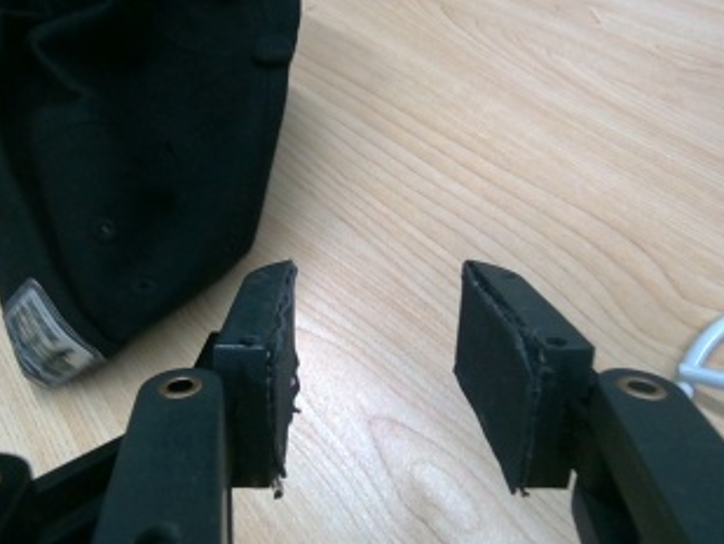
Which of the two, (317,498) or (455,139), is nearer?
(317,498)

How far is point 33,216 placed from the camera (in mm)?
153

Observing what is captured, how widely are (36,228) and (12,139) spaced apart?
3.7 centimetres

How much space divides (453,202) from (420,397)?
9.3 cm

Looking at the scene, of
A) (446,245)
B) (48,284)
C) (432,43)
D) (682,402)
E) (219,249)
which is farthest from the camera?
(432,43)

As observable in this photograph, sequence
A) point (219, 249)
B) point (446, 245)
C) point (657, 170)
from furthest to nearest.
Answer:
point (657, 170)
point (446, 245)
point (219, 249)

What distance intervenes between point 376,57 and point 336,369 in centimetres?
20.4

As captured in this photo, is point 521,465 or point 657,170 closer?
point 521,465

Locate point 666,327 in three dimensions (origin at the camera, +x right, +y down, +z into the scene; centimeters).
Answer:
(10.8, 2.0, 18.7)

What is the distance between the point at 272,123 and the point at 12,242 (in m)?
0.098

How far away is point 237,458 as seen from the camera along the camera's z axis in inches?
2.80

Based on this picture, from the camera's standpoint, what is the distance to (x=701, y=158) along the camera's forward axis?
0.241 m

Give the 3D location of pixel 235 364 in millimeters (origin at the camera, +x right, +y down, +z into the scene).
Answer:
(-17, 13, 69)

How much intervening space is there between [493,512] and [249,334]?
11.3 cm

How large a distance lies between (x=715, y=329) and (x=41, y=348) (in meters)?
0.221

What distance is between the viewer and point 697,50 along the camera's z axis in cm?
29.6

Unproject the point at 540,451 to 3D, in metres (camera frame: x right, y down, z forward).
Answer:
(0.027, 0.028, 0.080)

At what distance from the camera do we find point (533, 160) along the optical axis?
24.2 centimetres

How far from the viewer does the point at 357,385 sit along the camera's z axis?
0.175 metres

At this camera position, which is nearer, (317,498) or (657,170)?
(317,498)

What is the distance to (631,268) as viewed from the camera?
20.3 centimetres

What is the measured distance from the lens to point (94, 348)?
0.153 metres

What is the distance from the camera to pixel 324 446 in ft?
0.532
